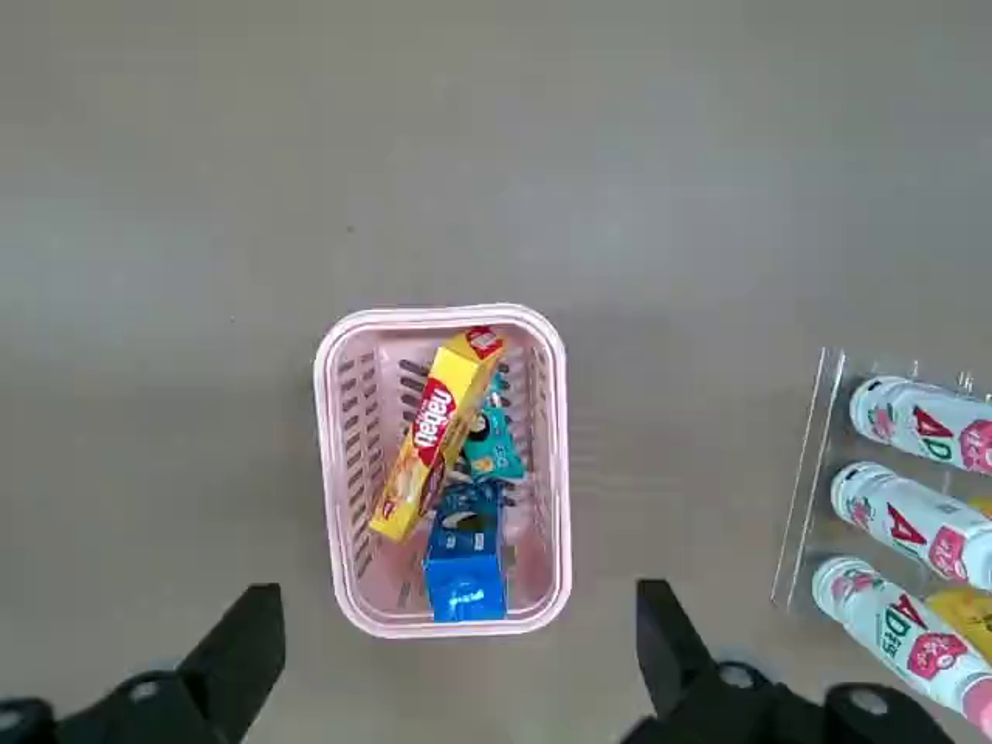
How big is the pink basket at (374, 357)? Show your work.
Physical span ~ 27.7 cm
Edge pixels: (437, 309), (450, 636)
Span in pixels = sqrt((450 - 437)**2 + (636 - 309)**2) = 327 px
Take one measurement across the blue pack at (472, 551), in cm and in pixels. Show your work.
Physical span ~ 6.1 cm
Edge pixels: (426, 553), (502, 550)
Span in pixels = sqrt((502 - 426)**2 + (553 - 550)**2) = 76 px
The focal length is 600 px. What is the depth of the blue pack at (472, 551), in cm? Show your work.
Distance = focal length * physical span / span in pixels = 600 * 6.1 / 76 = 48.2 cm
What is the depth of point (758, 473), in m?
0.65
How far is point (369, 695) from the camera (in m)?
0.68
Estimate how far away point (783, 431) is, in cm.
64.0
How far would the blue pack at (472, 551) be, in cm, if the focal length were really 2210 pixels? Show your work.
Distance = focal length * physical span / span in pixels = 2210 * 6.1 / 76 = 177.4 cm
